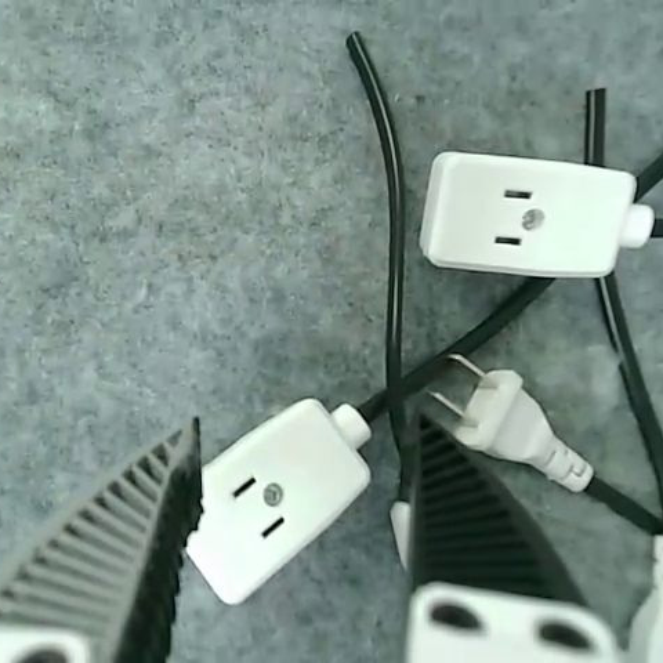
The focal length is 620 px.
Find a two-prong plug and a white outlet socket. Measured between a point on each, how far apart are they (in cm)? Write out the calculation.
Two-prong plug: at (503, 424), depth ≈ 16.7 cm
White outlet socket: at (293, 473), depth ≈ 15.5 cm
Offset in the image plane ≈ 5.7 cm
Depth offset = 16.7 - 15.5 = 1.2 cm
Straight-line distance = √(offset in the image plane² + depth offset²) = √(5.7² + 1.2²) = 5.8 cm
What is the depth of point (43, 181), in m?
0.181
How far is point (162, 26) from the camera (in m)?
0.188
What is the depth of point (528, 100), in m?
0.189
